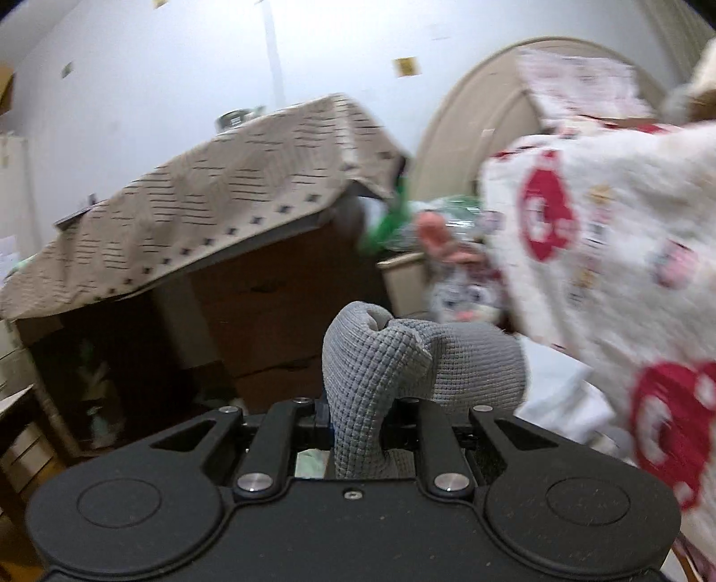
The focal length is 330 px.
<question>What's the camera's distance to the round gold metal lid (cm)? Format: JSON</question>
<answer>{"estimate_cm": null}</answer>
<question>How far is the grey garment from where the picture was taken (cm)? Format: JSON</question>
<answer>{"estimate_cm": 9.6}</answer>
